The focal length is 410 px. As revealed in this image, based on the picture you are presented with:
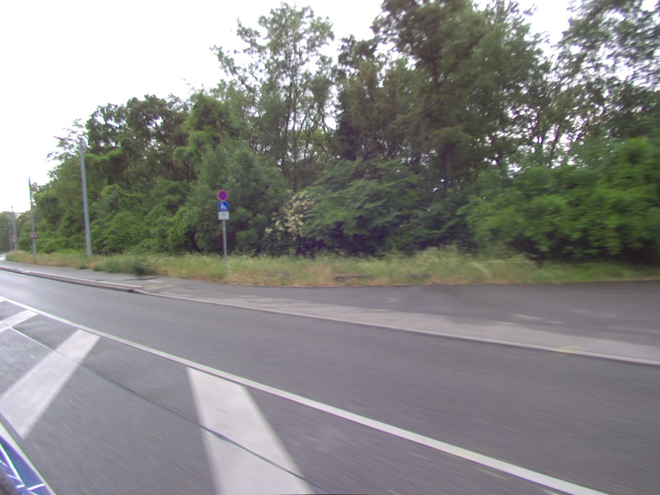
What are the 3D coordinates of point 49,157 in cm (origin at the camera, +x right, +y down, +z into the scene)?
(-3578, -1114, 5240)

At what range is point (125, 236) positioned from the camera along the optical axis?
32.5 m

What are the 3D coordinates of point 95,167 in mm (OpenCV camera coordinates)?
(-24505, -8107, 42885)

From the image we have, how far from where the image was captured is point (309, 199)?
74.7ft

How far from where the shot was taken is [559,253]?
588 inches

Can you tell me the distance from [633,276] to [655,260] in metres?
1.81

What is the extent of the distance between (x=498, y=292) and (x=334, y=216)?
9.59 meters

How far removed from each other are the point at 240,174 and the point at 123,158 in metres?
28.4

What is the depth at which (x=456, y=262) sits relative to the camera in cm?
1416

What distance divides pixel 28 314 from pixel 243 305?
209 inches

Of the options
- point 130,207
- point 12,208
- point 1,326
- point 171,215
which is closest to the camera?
point 1,326

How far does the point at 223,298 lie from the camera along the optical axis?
1209 cm

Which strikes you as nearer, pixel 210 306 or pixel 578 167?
pixel 210 306

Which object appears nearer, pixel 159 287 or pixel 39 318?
pixel 39 318

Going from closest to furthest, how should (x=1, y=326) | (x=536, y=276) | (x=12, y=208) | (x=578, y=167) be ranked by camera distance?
(x=1, y=326)
(x=536, y=276)
(x=578, y=167)
(x=12, y=208)

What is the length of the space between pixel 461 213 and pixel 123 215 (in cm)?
2799

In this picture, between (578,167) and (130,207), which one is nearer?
(578,167)

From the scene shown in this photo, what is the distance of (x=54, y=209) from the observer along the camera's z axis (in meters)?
59.4

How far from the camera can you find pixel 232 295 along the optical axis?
12.4 m

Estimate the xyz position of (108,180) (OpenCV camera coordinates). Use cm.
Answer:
(-2377, -704, 4405)

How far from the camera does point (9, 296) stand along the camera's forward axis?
48.4ft

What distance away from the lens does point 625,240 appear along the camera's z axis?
13.2 meters

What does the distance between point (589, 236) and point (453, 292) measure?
618 centimetres
